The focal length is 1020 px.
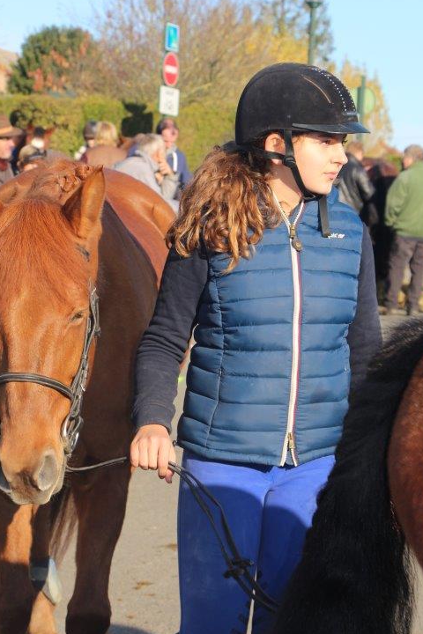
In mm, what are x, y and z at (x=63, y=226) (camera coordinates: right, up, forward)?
(-463, 284, 3192)

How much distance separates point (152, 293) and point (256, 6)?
3051cm

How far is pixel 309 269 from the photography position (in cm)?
275

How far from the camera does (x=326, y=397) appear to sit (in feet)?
9.10

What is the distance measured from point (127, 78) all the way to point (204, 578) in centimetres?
2901

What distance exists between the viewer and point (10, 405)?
9.39ft

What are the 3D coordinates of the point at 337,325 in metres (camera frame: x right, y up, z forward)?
(0.34, -0.02, 2.81)

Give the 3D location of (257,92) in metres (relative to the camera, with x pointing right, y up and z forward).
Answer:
(0.13, 0.61, 2.78)

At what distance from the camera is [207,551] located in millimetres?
2680

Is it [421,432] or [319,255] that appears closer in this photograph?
[421,432]

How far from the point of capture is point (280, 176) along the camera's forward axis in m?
2.82

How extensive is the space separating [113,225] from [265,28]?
32.1 meters

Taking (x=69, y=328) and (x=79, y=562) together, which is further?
(x=79, y=562)

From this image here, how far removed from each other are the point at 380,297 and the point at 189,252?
12.7m

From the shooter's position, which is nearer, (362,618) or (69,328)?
(362,618)

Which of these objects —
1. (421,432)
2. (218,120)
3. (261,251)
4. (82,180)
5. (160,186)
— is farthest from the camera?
(218,120)

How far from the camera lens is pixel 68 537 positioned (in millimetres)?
4319

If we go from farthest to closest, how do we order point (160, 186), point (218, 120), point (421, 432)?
point (218, 120) → point (160, 186) → point (421, 432)

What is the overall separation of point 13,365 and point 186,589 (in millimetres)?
781

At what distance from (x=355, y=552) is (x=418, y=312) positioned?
39.8ft

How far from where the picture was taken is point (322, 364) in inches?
109

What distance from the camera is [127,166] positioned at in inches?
348

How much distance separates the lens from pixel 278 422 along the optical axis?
2.69 m
